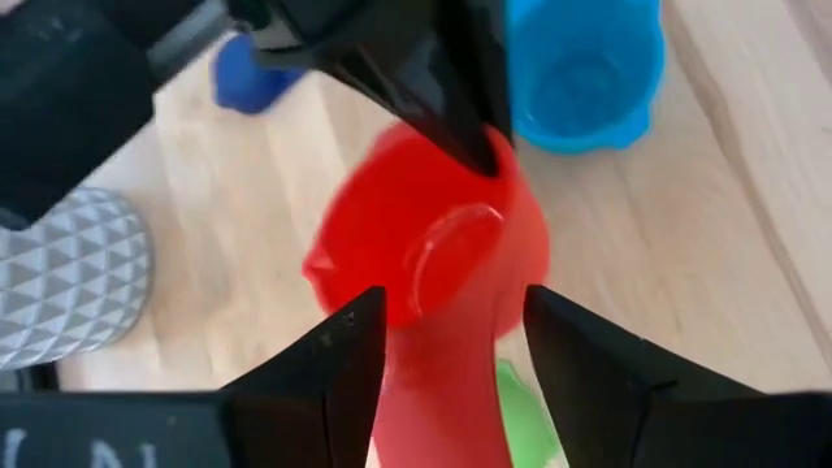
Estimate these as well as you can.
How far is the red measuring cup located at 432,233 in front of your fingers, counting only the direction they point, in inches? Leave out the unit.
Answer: 2.0
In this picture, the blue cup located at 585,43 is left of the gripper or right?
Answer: right
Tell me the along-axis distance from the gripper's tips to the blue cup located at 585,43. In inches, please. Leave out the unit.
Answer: 5.0
